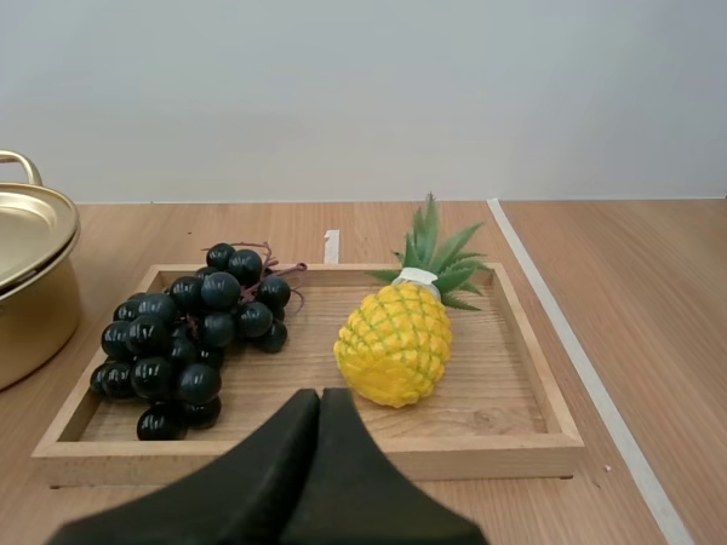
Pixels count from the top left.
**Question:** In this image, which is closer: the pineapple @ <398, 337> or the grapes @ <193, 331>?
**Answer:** The pineapple.

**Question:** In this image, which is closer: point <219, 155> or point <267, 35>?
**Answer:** Point <267, 35>.

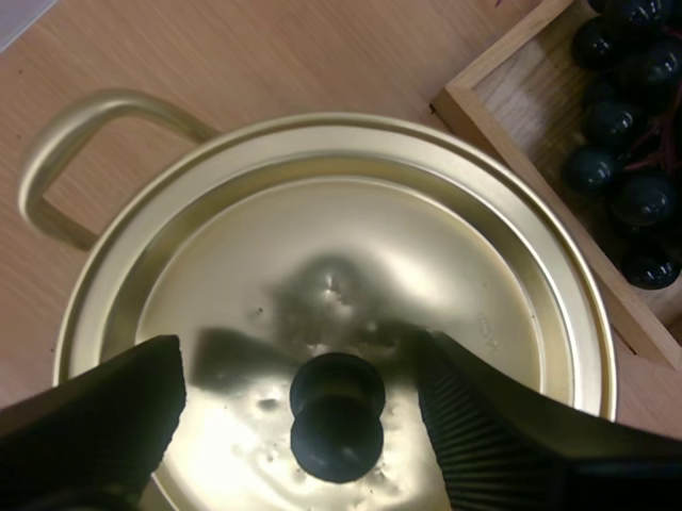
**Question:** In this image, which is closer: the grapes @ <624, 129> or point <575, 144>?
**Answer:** The grapes @ <624, 129>.

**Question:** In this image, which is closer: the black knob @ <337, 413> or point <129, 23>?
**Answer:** The black knob @ <337, 413>.

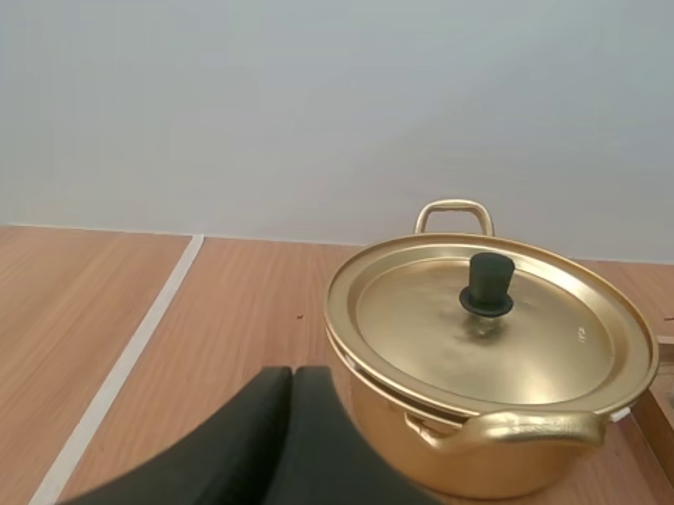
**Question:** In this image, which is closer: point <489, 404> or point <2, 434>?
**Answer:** Point <489, 404>.

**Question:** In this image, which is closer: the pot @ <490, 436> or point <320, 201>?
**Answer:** The pot @ <490, 436>.

